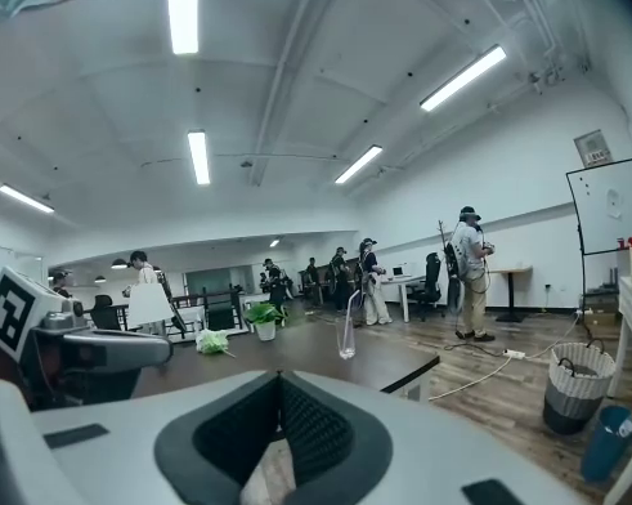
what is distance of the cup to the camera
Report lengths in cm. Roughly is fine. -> 63 cm
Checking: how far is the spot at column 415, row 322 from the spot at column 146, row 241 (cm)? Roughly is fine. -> 550 cm
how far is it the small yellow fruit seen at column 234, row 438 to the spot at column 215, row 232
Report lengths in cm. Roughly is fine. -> not found
